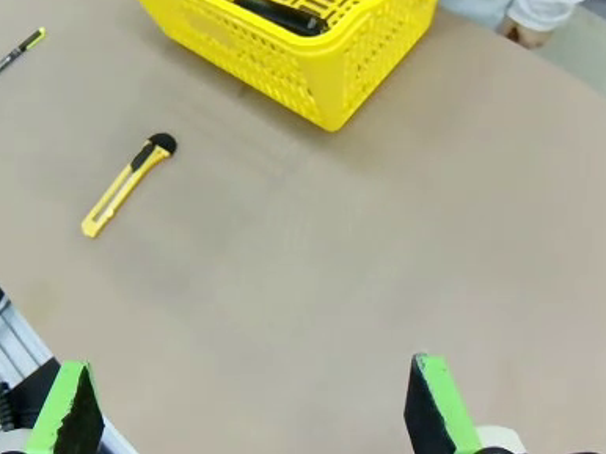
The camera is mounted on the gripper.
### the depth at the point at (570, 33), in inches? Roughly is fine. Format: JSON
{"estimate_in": 68}

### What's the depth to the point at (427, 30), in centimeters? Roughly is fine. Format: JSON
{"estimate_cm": 63}

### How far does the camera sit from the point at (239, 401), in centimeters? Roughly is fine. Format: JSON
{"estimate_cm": 50}

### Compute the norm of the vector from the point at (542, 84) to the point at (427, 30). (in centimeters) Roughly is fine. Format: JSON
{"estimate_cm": 15}

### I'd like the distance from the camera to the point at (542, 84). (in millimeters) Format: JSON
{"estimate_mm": 585}

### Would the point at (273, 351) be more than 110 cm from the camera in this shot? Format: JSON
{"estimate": false}

